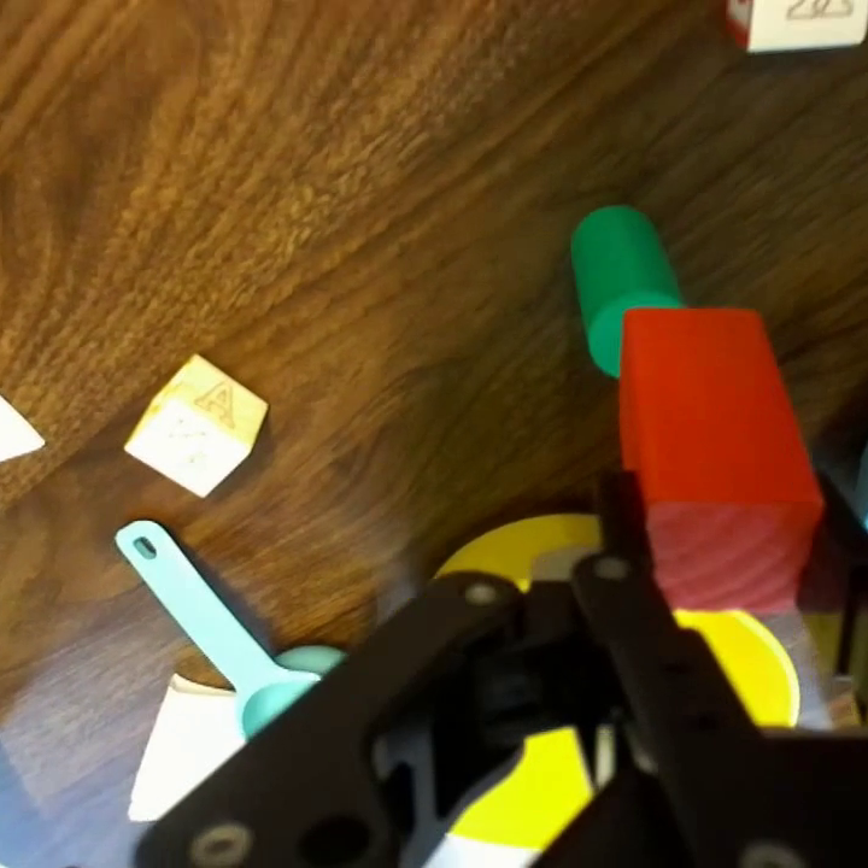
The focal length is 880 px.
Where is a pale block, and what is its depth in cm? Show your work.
Position in the image: (197, 429)
Endpoints: (169, 477), (231, 378)
Apparent size = √((231 − 169)² + (477 − 378)²) = 117 px
Real size ≈ 3.9 cm
Distance = focal length × real size ÷ apparent size = 880 × 3.9 ÷ 117 = 29.3 cm
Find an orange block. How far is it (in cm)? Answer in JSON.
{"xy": [716, 456], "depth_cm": 15.1}
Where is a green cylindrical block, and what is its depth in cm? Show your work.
Position in the image: (625, 279)
Endpoints: (578, 298), (675, 278)
Apparent size = √((675 − 578)² + (298 − 278)²) = 99 px
Real size ≈ 2.8 cm
Distance = focal length × real size ÷ apparent size = 880 × 2.8 ÷ 99 = 24.9 cm
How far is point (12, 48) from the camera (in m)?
0.245
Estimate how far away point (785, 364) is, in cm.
32.4
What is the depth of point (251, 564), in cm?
37.0
